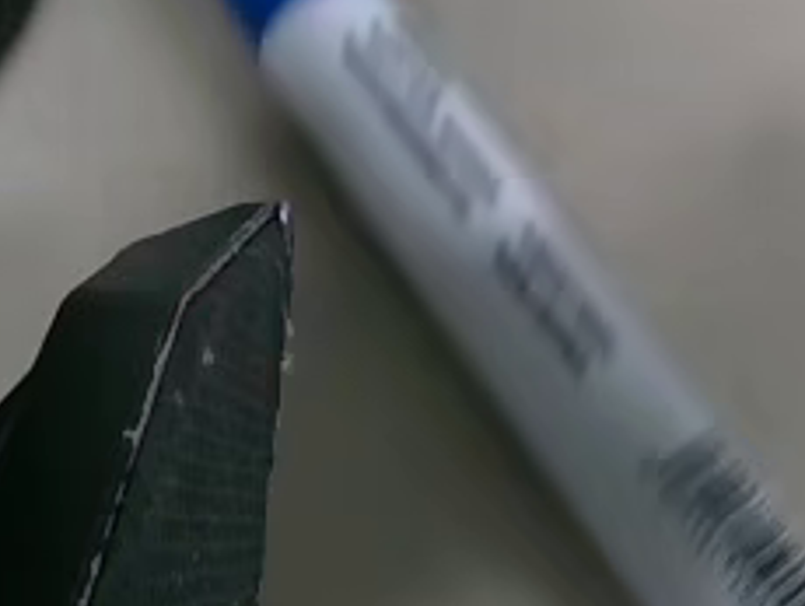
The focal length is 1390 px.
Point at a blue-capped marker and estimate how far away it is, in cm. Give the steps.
Position in the image: (561, 334)
Edges: (516, 429), (649, 332)
Apparent span = sqrt((649 - 516)**2 + (429 - 332)**2) = 165 px
Physical span ~ 1.3 cm
Depth = focal length * physical span / apparent span = 1390 * 1.3 / 165 = 11.0 cm
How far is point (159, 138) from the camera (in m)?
0.126
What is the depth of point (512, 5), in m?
0.133
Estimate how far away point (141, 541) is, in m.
0.066
